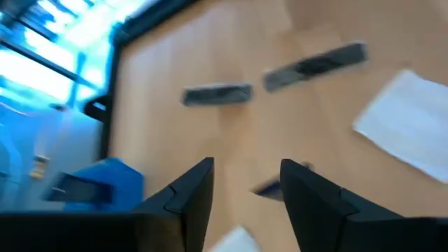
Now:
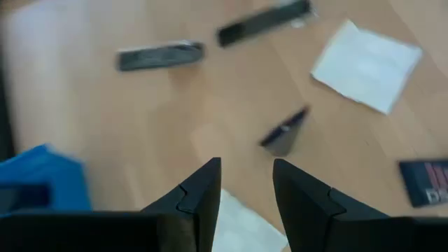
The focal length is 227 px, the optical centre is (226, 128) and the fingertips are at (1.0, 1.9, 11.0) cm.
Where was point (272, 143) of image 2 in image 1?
[272, 193]
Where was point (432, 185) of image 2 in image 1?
out of view
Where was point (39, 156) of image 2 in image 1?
[113, 164]
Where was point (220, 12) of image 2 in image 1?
[272, 57]
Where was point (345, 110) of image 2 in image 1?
[389, 169]
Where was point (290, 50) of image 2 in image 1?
[335, 99]
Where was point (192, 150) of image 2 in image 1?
[223, 180]
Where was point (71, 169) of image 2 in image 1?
[132, 178]
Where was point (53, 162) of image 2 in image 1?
[121, 170]
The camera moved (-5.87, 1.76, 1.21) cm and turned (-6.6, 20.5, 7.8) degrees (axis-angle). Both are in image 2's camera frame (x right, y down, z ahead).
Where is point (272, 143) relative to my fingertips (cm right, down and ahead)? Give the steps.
In image 1: (272, 193)
Lens distortion: small
Corrected for the turn = (272, 193) rotated by (6.6, -20.5, -7.8) degrees = (196, 164)
Disparity in x = 196 - 272 = -76 px
Pixels from centre = 196 - 226 = -30 px
Depth = (focal length * move right - pixels from centre * move ahead) / disparity = (227 * (-5.87) - (-30) * 1.21) / (-76) = (-1332.49 - (-36.3)) / (-76) = -1296.19 / (-76) = 17.1 cm
Right of the camera = (x - centre x) * depth / focal length = (272 - 226) * 17.1 / 227 = 3.5 cm
Down from the camera = (y - centre y) * depth / focal length = (143 - 128) * 17.1 / 227 = 1.1 cm
From the fingertips = (right, down, depth) - fingertips = (3.5, 1.1, 17.1) - (1.0, 1.9, 11.0) = (2.5, -0.8, 6.1) cm
Between the fingers? no
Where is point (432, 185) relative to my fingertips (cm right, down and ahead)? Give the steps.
In image 1: out of view, so can't triangulate
Depth ≈ 21.1 cm
Right of the camera ≈ 19.4 cm
Down from the camera ≈ 5.3 cm
From the fingertips = (right, down, depth) - fingertips = (19.4, 5.3, 21.1) - (1.0, 1.9, 11.0) = (18.4, 3.4, 10.1) cm
Between the fingers? no
